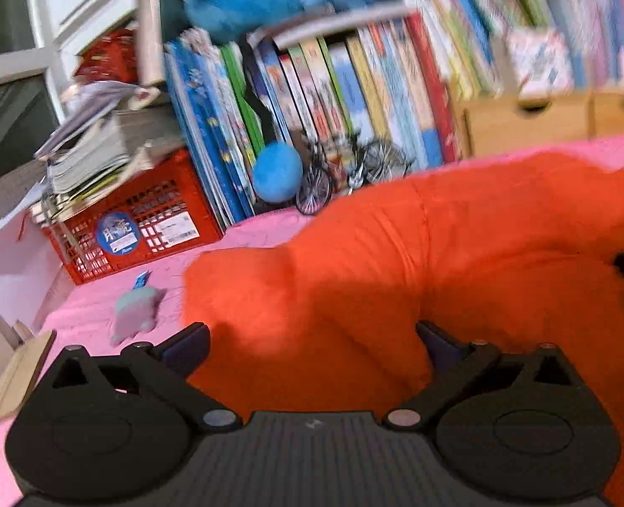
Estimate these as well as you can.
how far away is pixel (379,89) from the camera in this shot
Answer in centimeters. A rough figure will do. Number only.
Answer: 38
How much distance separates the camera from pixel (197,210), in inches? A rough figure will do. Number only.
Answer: 16
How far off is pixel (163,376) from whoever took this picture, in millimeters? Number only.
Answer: 73
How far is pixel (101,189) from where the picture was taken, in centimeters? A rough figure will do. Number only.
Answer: 32
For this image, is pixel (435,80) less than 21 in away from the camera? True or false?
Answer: true
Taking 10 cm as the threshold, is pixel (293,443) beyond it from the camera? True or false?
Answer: false
